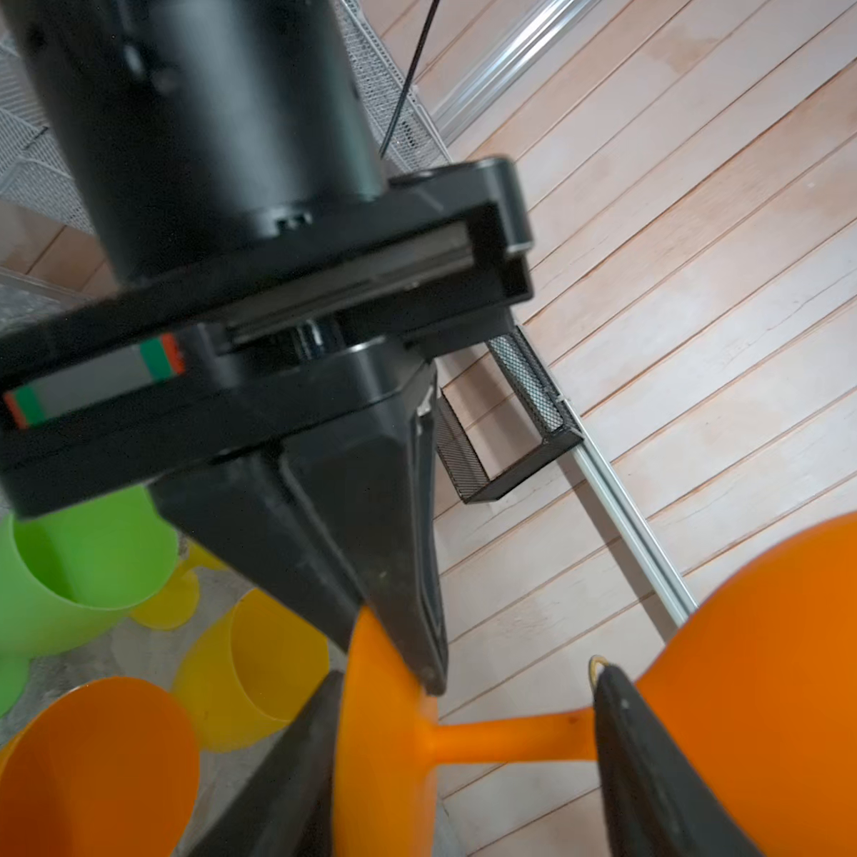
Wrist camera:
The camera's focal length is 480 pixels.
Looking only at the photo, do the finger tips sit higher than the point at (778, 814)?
Yes.
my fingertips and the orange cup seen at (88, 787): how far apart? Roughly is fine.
29cm.
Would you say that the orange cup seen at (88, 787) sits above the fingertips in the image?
No.
